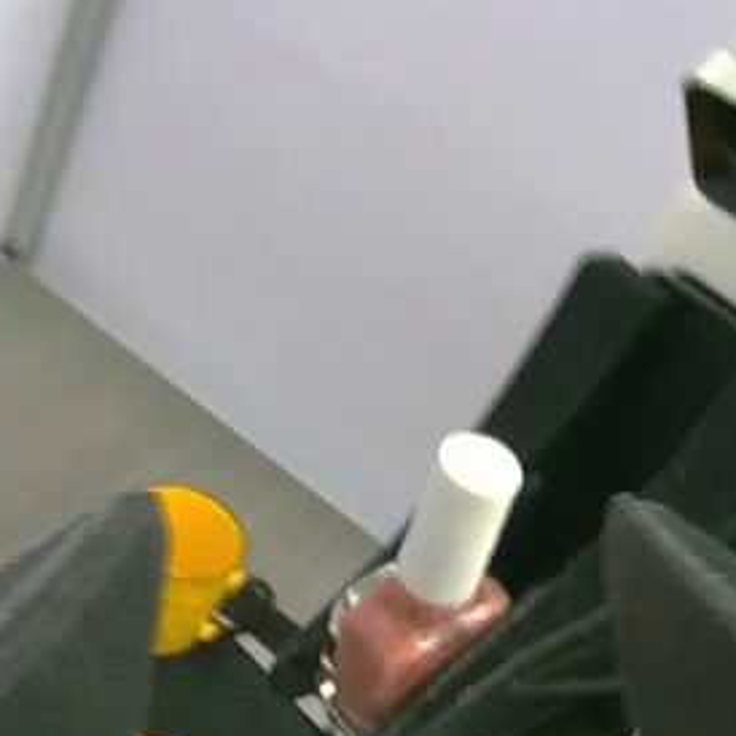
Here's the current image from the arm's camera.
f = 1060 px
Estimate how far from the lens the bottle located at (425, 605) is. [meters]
Looks like 0.206 meters.

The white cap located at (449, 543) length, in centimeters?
3.4 centimeters, roughly.

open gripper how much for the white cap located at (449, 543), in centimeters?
About 1.6 centimeters, judging by the image.

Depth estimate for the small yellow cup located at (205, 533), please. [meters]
Approximately 0.738 meters.

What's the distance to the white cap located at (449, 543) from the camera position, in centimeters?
Close to 19.7 centimeters.

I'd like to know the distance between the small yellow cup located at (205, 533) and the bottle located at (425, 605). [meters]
0.555 meters

